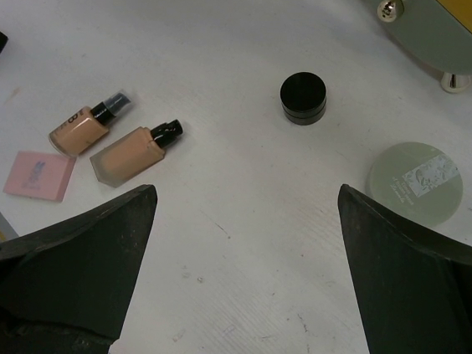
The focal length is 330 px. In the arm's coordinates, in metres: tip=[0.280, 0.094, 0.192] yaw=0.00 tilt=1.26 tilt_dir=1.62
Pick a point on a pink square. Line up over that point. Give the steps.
Pink square: at (39, 174)
Spot straight below the gripper: (284, 241)
Error right in the picture ≈ -0.279 m
Error up in the picture ≈ 0.077 m
Picture right, in the arm's axes = (cos(yaw), sin(yaw)) = (cos(0.00), sin(0.00)) = (1.000, 0.000)
Picture up, in the arm's axes = (-sin(yaw), cos(yaw)) = (0.000, 1.000)
Move = error right × picture right + error up × picture up = -0.279 × (1.000, 0.000) + 0.077 × (0.000, 1.000) = (-0.279, 0.077) m
New position = tip + move = (0.280, 0.094) + (-0.279, 0.077) = (0.001, 0.171) m
Distance to move = √((-0.279)² + 0.077²) = 0.289 m
Already lined up (within 0.02 m)? 0.289 ≥ 0.02, so no
